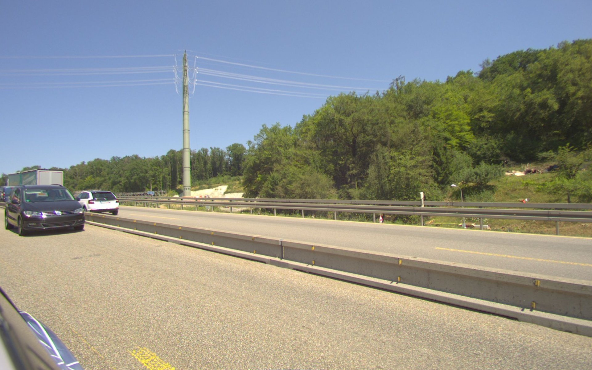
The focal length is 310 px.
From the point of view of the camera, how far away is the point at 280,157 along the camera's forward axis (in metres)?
71.2

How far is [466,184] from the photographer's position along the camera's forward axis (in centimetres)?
4997

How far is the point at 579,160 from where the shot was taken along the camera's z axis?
42715mm

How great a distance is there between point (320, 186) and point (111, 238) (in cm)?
4667

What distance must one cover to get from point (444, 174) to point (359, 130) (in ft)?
61.7

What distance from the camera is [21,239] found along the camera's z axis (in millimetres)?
9615

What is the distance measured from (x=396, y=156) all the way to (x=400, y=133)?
828cm

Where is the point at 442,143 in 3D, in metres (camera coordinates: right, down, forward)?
(25.31, -6.55, 51.56)

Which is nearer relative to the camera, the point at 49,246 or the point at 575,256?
the point at 575,256

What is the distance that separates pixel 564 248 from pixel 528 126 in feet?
212

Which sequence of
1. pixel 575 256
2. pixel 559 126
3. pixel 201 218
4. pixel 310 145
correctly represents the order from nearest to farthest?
pixel 575 256 < pixel 201 218 < pixel 559 126 < pixel 310 145

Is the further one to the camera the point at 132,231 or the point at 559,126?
the point at 559,126

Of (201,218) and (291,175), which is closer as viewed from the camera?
(201,218)

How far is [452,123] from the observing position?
58682 millimetres

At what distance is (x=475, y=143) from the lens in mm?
59830

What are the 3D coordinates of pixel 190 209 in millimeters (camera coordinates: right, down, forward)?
(-7995, 1960, 24295)

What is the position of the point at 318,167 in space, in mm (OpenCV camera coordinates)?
(5584, -3299, 64436)

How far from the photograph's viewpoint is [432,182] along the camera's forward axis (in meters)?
47.6

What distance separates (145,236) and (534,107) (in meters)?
65.7

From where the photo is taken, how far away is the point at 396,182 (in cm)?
4668

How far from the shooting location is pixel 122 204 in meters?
17.0

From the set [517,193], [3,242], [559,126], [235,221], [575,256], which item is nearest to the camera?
[575,256]

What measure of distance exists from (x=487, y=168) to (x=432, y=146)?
339 inches
